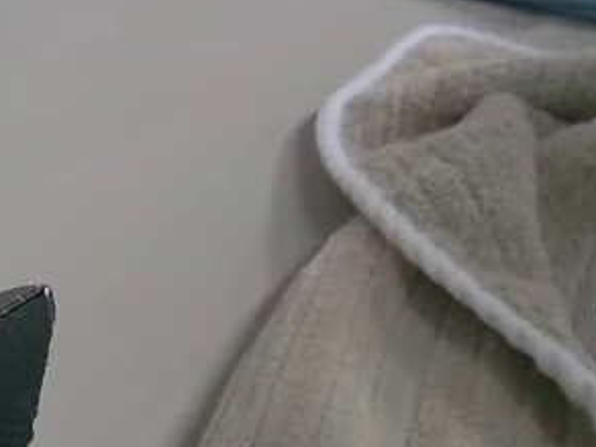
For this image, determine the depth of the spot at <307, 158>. 29.6 centimeters.
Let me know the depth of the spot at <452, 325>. 21.3 centimeters.
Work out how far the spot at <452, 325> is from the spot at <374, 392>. 3.3 centimeters.
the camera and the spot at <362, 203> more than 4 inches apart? Yes.
